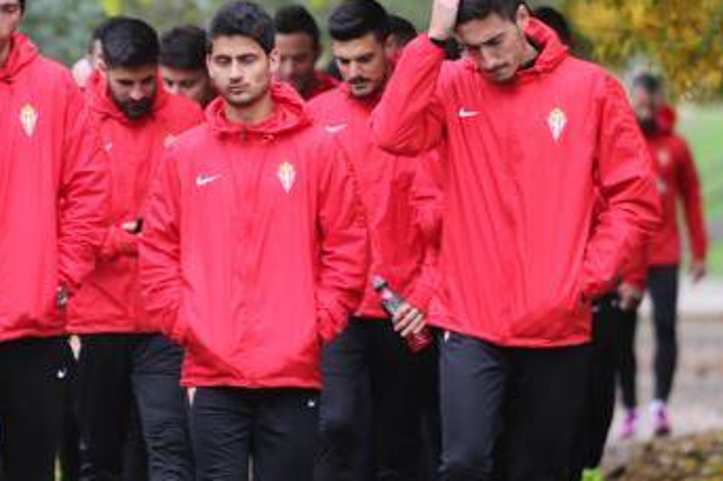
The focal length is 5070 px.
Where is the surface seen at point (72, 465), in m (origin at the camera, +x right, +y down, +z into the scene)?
(-1.23, 0.95, 21.53)

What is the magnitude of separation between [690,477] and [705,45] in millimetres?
3464

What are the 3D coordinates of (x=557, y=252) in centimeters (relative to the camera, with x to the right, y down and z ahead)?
(59, 4, 1536)

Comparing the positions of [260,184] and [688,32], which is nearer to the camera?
[260,184]

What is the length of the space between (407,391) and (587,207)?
478 cm

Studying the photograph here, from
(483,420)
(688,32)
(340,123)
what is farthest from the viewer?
(688,32)

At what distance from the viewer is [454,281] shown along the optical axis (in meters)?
15.6

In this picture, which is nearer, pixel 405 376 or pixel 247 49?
pixel 247 49

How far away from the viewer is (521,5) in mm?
15773

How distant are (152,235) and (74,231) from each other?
33 centimetres

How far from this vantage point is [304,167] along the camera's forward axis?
1594 cm

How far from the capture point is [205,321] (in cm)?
1580

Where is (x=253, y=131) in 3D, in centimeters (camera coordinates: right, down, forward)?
(-34, -34, 1600)

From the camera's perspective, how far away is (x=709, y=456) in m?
31.6

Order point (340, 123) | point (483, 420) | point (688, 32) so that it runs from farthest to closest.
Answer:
1. point (688, 32)
2. point (340, 123)
3. point (483, 420)

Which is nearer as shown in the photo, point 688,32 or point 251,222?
point 251,222

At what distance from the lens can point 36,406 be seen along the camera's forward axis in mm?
15933

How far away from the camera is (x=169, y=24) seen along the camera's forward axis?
130ft

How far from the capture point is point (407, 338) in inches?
702

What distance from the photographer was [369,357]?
1971 centimetres

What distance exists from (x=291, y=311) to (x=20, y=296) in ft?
2.80

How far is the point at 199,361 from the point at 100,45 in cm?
403

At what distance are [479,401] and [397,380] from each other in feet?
15.1
